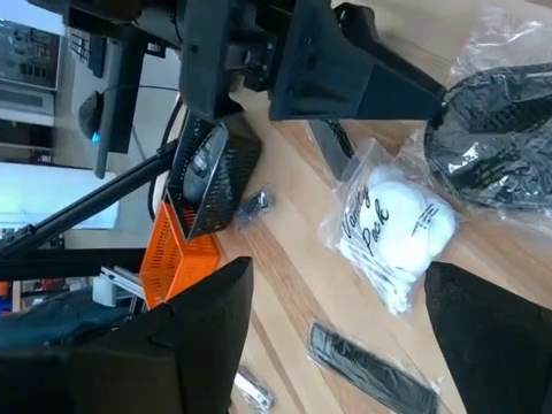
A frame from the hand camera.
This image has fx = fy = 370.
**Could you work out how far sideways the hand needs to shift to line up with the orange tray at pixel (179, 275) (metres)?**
left: 0.165 m

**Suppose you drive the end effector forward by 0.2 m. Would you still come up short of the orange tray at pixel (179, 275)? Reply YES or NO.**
YES

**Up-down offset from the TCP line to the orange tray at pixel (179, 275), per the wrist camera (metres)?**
down: 0.185 m

